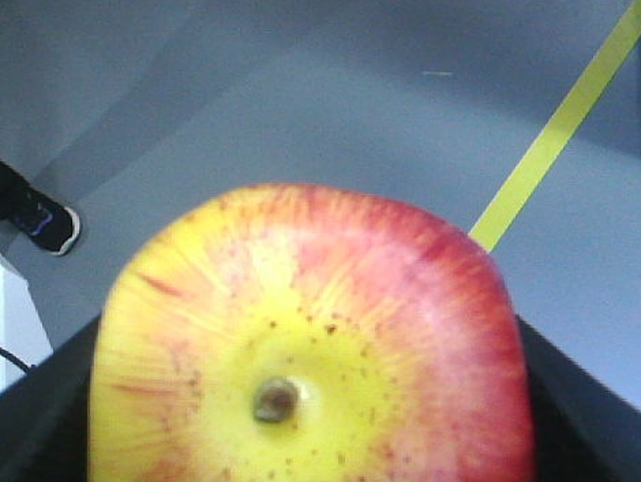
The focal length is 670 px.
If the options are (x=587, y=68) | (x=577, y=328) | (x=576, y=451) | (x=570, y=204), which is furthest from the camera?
(x=587, y=68)

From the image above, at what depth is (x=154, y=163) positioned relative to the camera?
171.1cm

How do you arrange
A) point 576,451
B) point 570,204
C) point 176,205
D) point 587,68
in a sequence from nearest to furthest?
1. point 576,451
2. point 570,204
3. point 587,68
4. point 176,205

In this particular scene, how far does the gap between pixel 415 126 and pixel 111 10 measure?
1361 millimetres

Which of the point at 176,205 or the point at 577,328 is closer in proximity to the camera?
the point at 577,328

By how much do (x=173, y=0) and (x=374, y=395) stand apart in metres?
2.213

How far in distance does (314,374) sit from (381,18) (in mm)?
1642

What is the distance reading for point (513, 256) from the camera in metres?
1.148

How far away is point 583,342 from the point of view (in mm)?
1031

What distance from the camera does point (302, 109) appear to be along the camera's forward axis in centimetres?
157.1

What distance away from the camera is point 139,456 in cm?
8.6

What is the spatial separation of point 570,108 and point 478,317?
127.0 cm

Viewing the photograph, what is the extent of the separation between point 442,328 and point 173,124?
1.743m

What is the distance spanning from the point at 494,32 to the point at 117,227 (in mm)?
989

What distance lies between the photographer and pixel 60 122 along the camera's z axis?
6.574ft

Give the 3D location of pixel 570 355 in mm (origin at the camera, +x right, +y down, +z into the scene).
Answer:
(383, 174, 1055)

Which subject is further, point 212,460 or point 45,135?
point 45,135

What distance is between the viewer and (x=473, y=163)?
128.4cm

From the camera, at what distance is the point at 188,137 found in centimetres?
170.3

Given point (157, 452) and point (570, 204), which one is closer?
point (157, 452)

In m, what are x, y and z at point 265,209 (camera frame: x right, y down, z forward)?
(-0.008, -0.004, 0.095)

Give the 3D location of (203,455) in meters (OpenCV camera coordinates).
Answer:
(-0.014, 0.026, 0.086)

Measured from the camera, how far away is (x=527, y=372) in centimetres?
9.4
